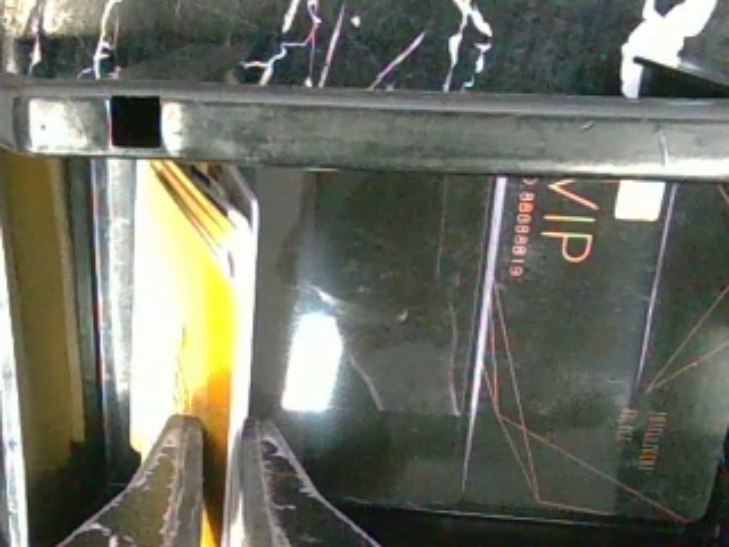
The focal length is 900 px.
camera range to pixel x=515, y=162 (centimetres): 11.0
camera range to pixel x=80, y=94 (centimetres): 11.5
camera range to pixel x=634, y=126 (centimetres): 10.9
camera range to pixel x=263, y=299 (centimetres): 20.3
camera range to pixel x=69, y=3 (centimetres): 18.8
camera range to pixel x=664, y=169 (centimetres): 11.2
